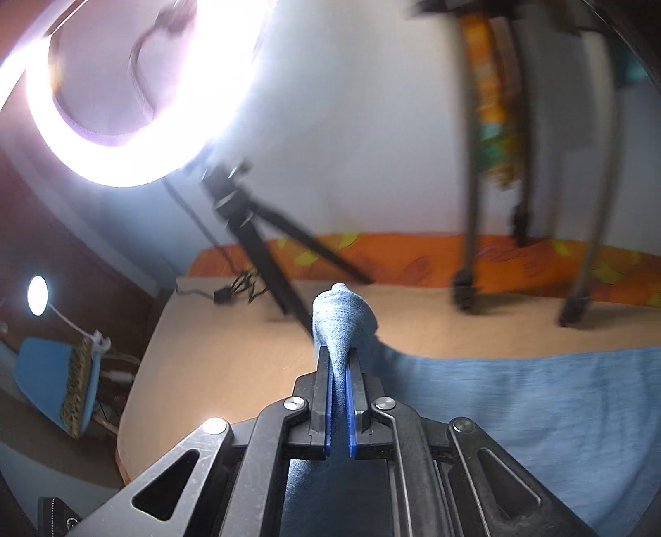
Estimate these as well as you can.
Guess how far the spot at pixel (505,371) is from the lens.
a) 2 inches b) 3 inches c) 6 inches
c
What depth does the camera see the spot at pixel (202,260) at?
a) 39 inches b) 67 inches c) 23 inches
c
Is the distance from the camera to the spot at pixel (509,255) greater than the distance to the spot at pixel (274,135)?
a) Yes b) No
b
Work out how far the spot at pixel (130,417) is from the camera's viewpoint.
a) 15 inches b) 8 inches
a
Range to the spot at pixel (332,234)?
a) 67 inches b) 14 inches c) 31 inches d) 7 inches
b
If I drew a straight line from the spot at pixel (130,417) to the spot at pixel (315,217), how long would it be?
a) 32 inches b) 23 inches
b
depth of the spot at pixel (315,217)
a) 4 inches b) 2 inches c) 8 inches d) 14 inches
d
